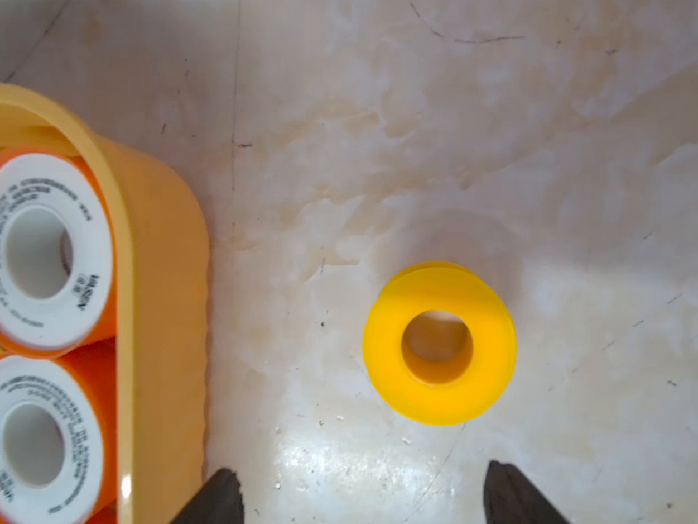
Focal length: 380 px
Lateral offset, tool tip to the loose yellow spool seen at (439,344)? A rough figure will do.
From here, 3 cm right.
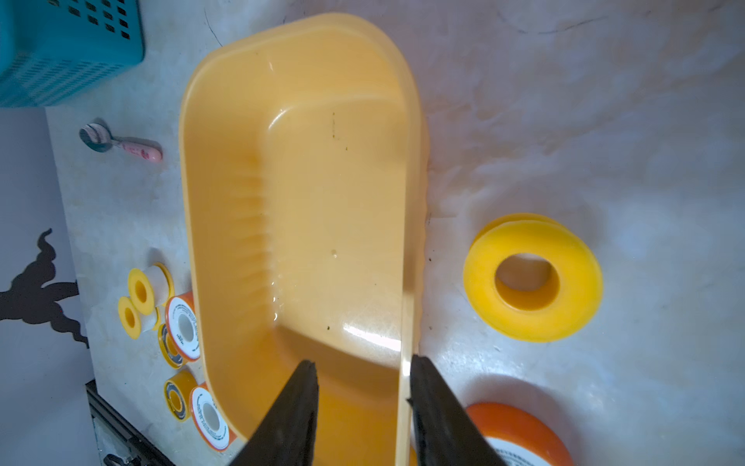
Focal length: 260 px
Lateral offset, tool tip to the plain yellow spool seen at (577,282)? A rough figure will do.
From here, 10 cm right.
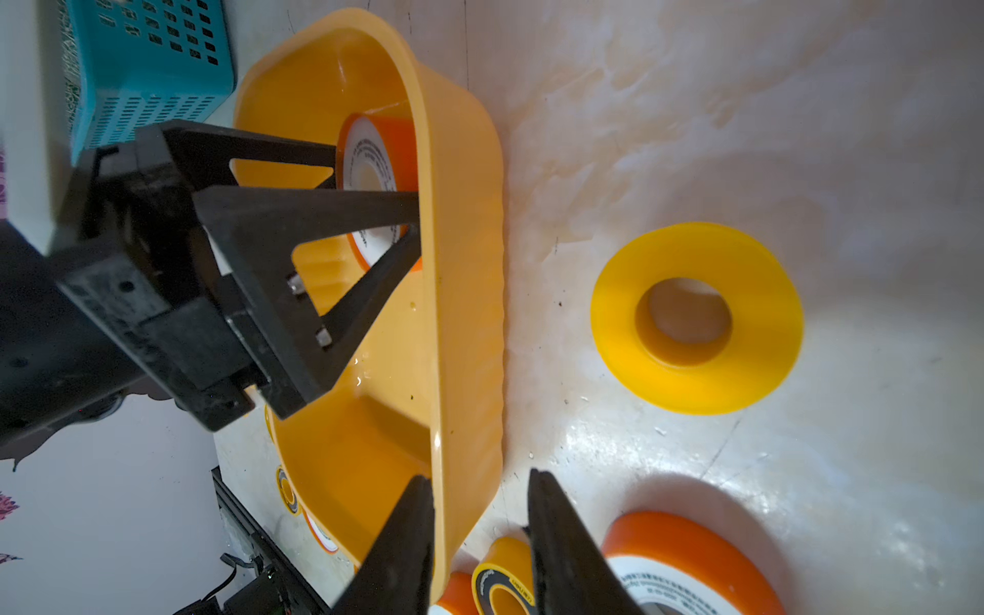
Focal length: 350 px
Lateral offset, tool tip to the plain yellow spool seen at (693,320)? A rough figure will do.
From here, 8 cm right.
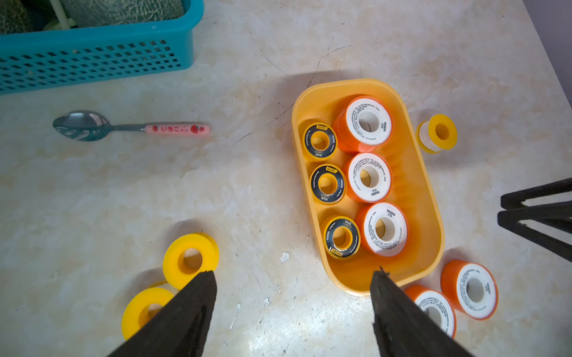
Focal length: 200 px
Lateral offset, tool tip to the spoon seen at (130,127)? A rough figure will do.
From here, 21 cm left.
